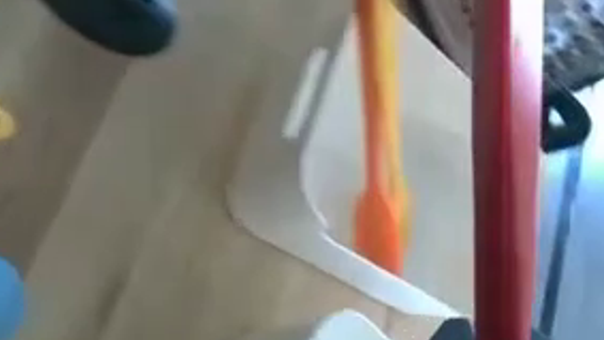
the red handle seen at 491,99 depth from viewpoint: 0.075m
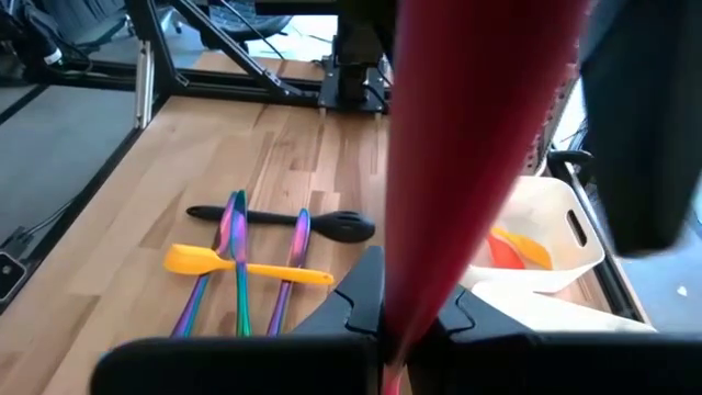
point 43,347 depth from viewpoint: 0.374m
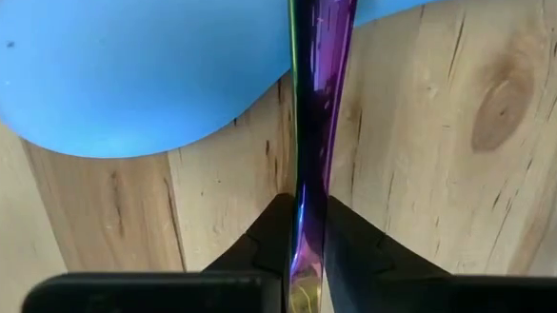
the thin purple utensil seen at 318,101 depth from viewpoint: 0.073m
